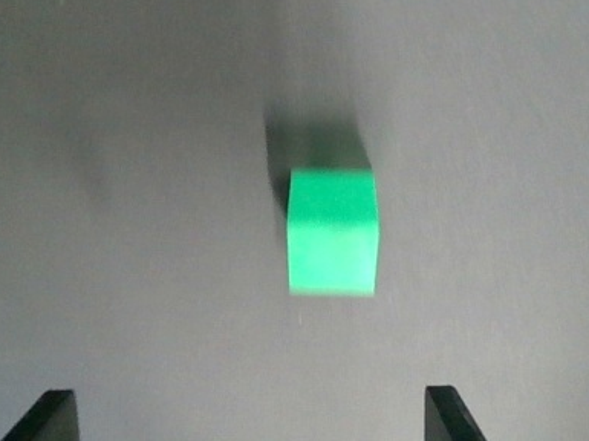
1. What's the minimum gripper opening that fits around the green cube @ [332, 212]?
Around 3.4 cm, I'd say.
